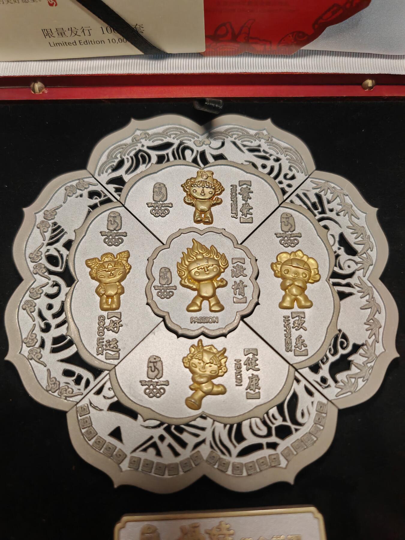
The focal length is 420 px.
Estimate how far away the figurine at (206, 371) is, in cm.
19.5
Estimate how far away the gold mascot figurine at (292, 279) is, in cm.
20.9
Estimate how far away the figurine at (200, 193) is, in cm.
22.1
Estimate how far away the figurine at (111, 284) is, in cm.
20.7
